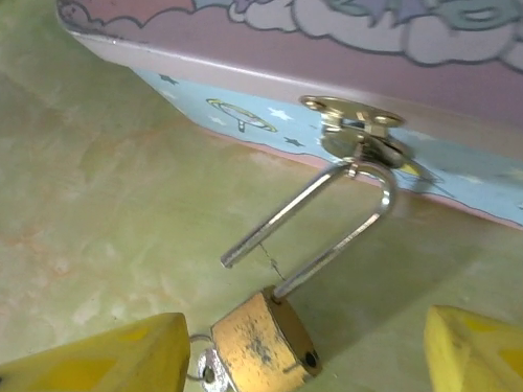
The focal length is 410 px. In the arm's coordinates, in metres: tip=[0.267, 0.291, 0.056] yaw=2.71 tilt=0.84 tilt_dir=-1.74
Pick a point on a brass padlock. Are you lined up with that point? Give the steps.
Brass padlock: pixel (266, 349)
Going straight down, the gripper lands at: (344, 327)
Offset right in the picture ≈ -0.020 m
Offset up in the picture ≈ -0.006 m
Picture right, in the arm's axes = (cos(yaw), sin(yaw)) = (cos(2.71), sin(2.71)) = (-0.908, 0.418)
Picture up, in the arm's axes = (-sin(yaw), cos(yaw)) = (-0.418, -0.908)
Move = offset right × picture right + offset up × picture up = -0.020 × (-0.908, 0.418) + (-0.006) × (-0.418, -0.908) = (0.021, -0.003) m
Target = tip + move = (0.267, 0.291) + (0.021, -0.003) = (0.288, 0.288) m
Length of the move = √(0.021² + (-0.003)²) = 0.021 m
Lined up (within 0.02 m)? 0.021 ≥ 0.02, so no
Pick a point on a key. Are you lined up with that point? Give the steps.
Key: pixel (210, 371)
Going straight down, the gripper lands at: (344, 327)
Offset right in the picture ≈ -0.047 m
Offset up in the picture ≈ -0.014 m
Picture right, in the arm's axes = (cos(yaw), sin(yaw)) = (cos(2.71), sin(2.71)) = (-0.908, 0.418)
Picture up, in the arm's axes = (-sin(yaw), cos(yaw)) = (-0.418, -0.908)
Move = offset right × picture right + offset up × picture up = -0.047 × (-0.908, 0.418) + (-0.014) × (-0.418, -0.908) = (0.049, -0.007) m
Target = tip + move = (0.267, 0.291) + (0.049, -0.007) = (0.316, 0.284) m
Length of the move = √(0.049² + (-0.007)²) = 0.049 m
Lined up (within 0.02 m)? 0.049 ≥ 0.02, so no
